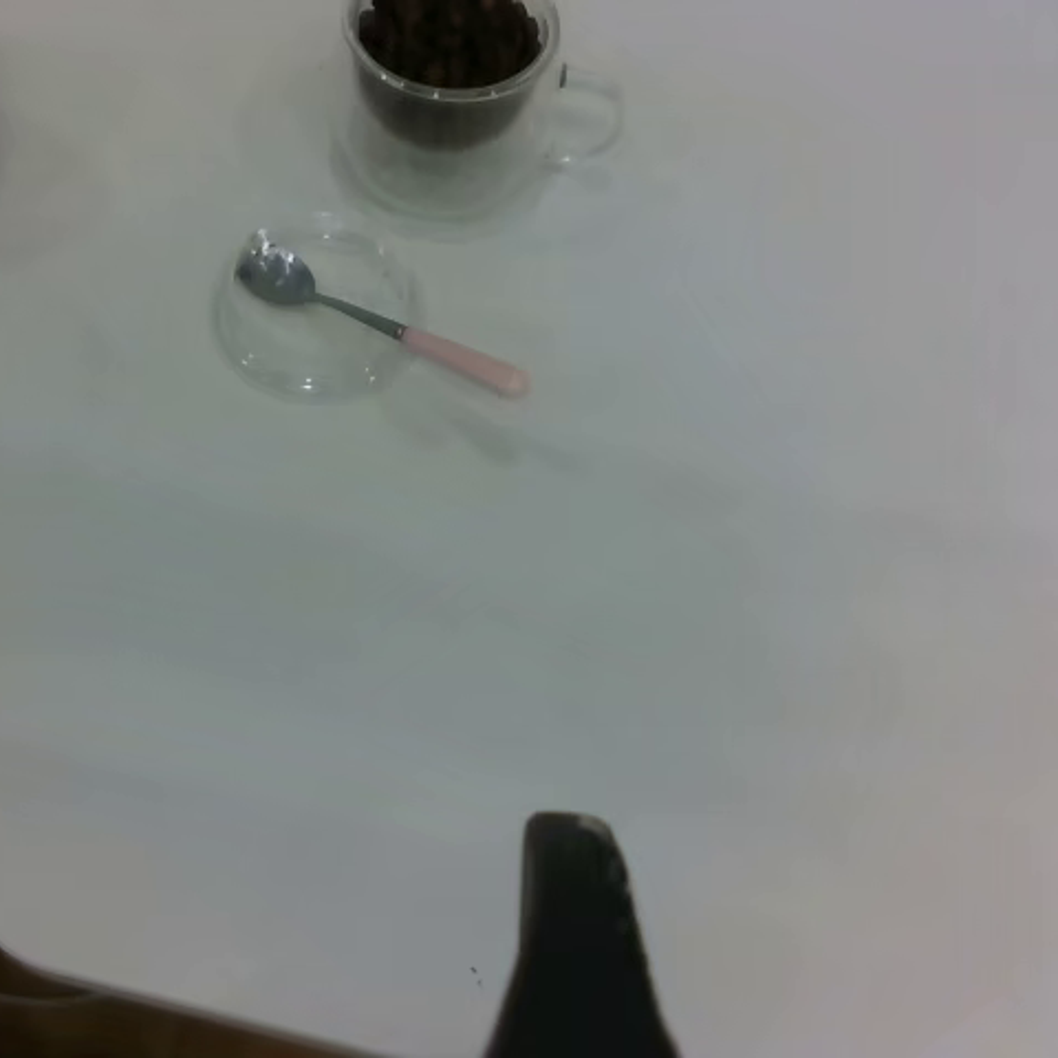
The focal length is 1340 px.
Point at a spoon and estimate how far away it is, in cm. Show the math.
Pixel: (274, 274)
Edge pixels: (241, 256), (513, 398)
Apparent size = sqrt((513 - 241)^2 + (398 - 256)^2) = 307 px
Physical size: about 13.0 cm
Distance from the camera = focal length * physical size / apparent size = 1340 * 13.0 / 307 = 56.7 cm
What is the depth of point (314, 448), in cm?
52.8
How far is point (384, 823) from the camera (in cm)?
46.2
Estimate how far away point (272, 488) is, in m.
0.519
